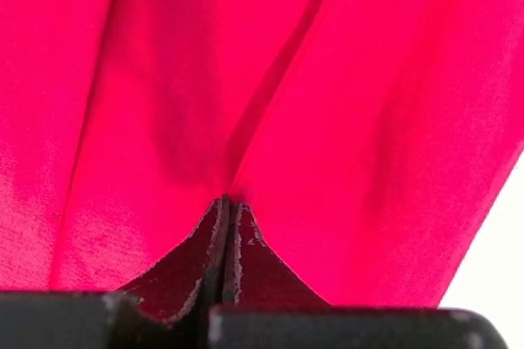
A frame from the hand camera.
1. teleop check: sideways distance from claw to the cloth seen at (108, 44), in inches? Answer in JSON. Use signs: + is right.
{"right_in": -1.4}
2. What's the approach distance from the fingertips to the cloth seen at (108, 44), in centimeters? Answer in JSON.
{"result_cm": 3.0}
